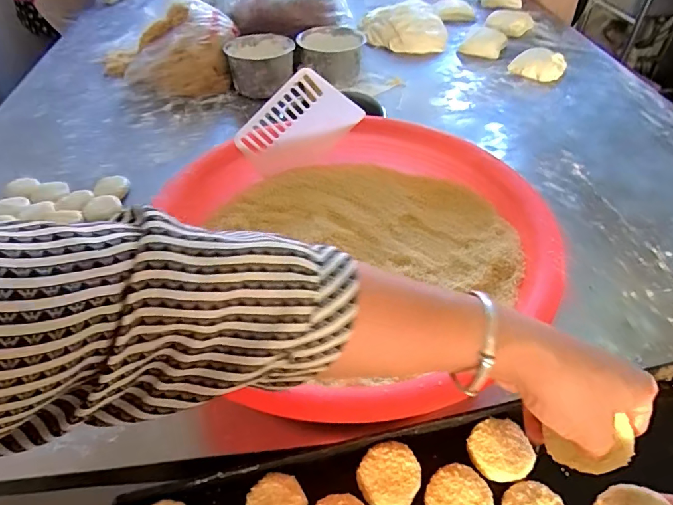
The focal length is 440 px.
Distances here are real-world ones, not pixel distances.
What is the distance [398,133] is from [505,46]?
0.671 meters

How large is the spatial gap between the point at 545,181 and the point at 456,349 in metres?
0.581

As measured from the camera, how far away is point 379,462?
418 millimetres

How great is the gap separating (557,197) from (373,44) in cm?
67.9

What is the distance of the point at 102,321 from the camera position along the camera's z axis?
0.216m

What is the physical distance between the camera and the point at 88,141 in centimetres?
86.3

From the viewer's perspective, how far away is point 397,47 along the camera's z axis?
3.658ft

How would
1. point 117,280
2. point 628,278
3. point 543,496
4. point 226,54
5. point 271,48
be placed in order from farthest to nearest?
point 271,48
point 226,54
point 628,278
point 543,496
point 117,280

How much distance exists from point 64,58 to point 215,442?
3.766ft

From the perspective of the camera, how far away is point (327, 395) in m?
0.336

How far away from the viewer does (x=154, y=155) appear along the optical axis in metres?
0.815

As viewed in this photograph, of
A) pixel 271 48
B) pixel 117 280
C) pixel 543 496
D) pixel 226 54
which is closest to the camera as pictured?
pixel 117 280

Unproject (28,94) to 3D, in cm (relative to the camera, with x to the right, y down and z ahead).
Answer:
(-72.5, -37.1, 102.8)

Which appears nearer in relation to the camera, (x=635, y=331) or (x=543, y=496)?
(x=543, y=496)

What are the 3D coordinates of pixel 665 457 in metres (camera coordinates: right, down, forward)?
(0.328, 0.204, 0.435)

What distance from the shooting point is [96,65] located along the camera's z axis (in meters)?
1.089

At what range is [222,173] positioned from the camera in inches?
22.41

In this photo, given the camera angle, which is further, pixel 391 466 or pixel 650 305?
pixel 650 305

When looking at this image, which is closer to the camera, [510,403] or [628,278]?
[510,403]

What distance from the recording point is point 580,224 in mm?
664

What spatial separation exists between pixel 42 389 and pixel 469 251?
16.79 inches

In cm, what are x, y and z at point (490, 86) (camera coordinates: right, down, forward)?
(35.1, -37.8, 99.3)

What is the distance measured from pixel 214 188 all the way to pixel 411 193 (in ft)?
0.858
